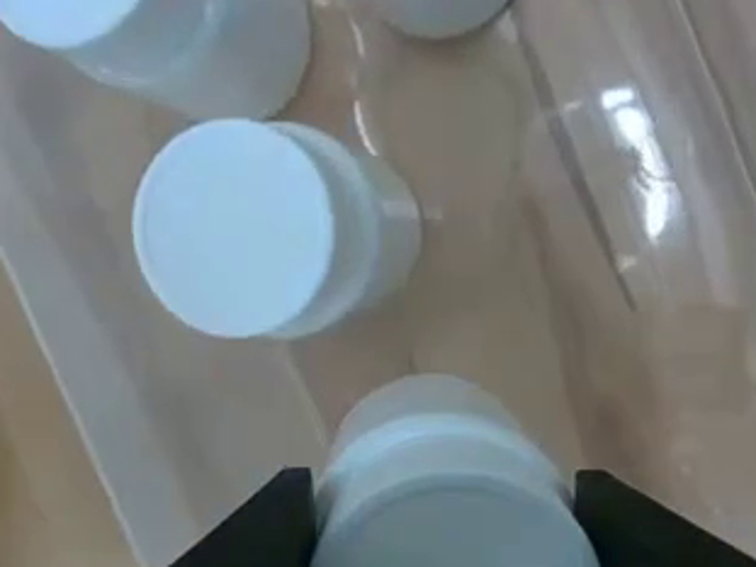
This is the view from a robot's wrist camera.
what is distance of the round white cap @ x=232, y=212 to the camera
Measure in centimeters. Around 12.5 centimeters
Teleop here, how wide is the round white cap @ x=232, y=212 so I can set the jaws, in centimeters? Around 3.4 centimeters
